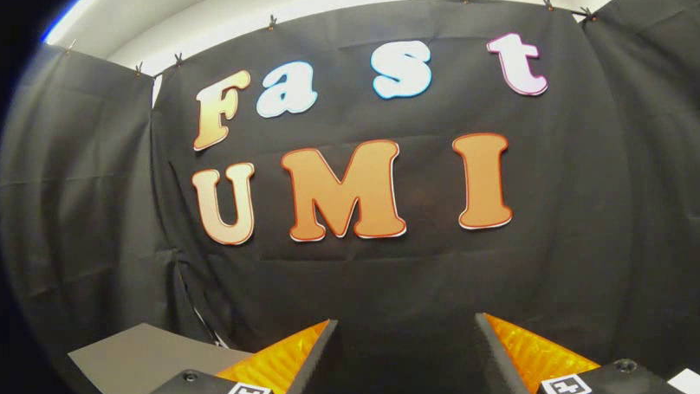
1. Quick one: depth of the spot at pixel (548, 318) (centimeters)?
I'd say 67.6 centimeters.
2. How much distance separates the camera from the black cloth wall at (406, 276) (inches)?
It's about 31.8 inches away.
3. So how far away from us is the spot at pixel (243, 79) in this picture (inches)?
Somewhere near 40.8 inches.
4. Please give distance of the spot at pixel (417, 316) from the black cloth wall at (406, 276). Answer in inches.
Somewhere around 6.3 inches.
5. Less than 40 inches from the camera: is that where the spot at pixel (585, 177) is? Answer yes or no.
Yes
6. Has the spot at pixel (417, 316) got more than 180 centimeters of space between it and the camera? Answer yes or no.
No
